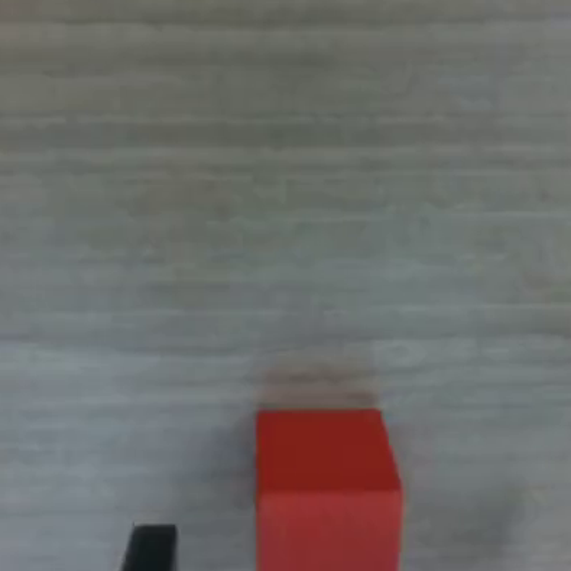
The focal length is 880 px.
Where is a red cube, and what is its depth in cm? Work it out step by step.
Pixel: (328, 483)
Endpoints: (258, 496), (402, 496)
Span in pixels = 402 − 258 = 144 px
Physical span ≈ 2.5 cm
Distance = focal length × physical span ÷ span in pixels = 880 × 2.5 ÷ 144 = 15.3 cm
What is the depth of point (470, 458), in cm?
17.9
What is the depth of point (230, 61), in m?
0.147
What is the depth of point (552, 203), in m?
0.158
